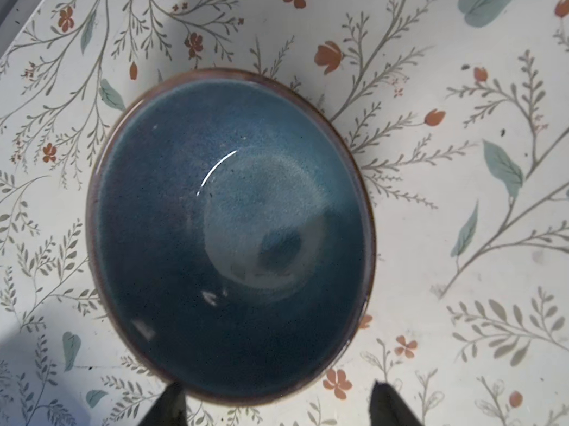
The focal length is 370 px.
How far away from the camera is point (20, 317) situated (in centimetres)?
30.1

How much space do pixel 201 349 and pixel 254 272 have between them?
50 mm

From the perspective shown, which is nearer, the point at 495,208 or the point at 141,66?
the point at 495,208

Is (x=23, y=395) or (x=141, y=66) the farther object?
(x=23, y=395)

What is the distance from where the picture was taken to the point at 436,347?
0.654 ft

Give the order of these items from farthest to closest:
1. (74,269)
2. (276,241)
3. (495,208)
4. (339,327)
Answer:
(74,269) → (276,241) → (495,208) → (339,327)

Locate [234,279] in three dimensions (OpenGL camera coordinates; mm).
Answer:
(-31, -38, -227)

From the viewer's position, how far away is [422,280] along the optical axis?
0.198 m

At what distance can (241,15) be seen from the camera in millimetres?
215

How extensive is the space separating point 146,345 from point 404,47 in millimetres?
195

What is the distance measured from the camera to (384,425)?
0.277 ft

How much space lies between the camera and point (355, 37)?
0.195 m

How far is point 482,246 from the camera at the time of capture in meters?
0.187

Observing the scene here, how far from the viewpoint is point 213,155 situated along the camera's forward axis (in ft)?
0.680

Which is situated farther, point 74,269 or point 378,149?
point 74,269

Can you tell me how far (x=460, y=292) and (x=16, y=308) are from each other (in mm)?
332

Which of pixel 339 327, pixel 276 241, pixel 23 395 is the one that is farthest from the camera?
pixel 23 395

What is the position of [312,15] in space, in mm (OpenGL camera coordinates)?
(15, 104, -201)

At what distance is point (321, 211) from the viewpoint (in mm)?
205

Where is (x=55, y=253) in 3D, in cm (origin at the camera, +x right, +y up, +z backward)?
(-17.7, -2.9, -28.2)

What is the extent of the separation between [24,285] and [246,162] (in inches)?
8.70

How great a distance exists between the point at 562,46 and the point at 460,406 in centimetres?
17.4

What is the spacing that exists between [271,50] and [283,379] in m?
0.166
